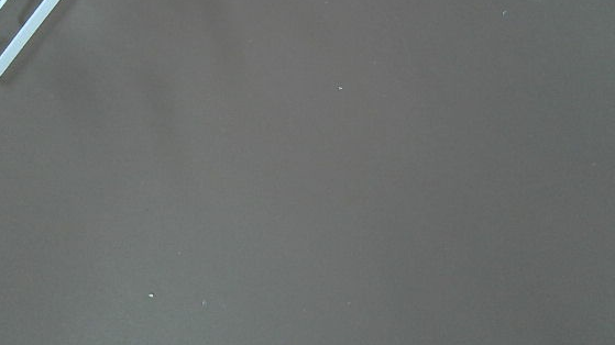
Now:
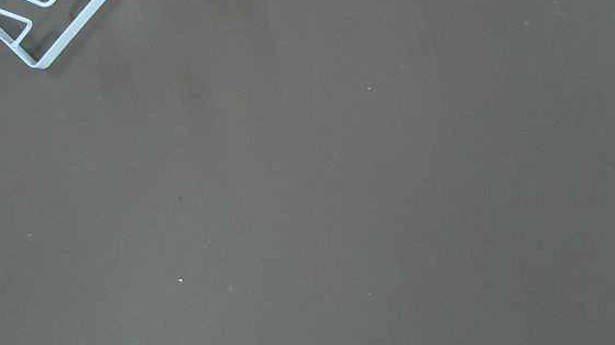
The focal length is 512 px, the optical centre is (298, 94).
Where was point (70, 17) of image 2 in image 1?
[20, 22]
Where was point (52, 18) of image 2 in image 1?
[0, 25]
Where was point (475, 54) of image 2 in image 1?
[451, 47]
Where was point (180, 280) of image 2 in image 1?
[152, 296]
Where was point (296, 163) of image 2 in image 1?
[266, 169]
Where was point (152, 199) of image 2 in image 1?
[117, 213]
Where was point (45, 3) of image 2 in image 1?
out of view
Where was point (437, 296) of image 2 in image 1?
[418, 301]
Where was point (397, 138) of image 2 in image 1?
[372, 140]
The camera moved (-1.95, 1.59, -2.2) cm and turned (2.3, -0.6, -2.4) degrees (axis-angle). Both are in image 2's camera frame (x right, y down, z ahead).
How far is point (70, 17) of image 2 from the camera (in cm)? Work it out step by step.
Same point in image 1: (20, 22)
Lens distortion: small
Without the rotation = (20, 22) rotated by (-2.3, 0.6, 2.4) degrees = (31, 32)
Disparity in x = 31 - 70 = -39 px
Pixels from centre = 31 - 298 = -267 px
Depth = (focal length · move right - pixels from centre · move ahead) / disparity = (512 · (-1.95) - (-267) · (-2.2)) / (-39) = (-998.4 - 587.4) / (-39) = -1585.8 / (-39) = 40.7 cm
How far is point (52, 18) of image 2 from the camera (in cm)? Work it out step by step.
Same point in image 1: (0, 25)
Lens distortion: small
Without the rotation = (0, 25) rotated by (-2.3, 0.6, 2.4) degrees = (11, 34)
Disparity in x = 11 - 52 = -41 px
Pixels from centre = 11 - 298 = -287 px
Depth = (focal length · move right - pixels from centre · move ahead) / disparity = (512 · (-1.95) - (-287) · (-2.2)) / (-41) = (-998.4 - 631.4) / (-41) = -1629.8 / (-41) = 39.8 cm
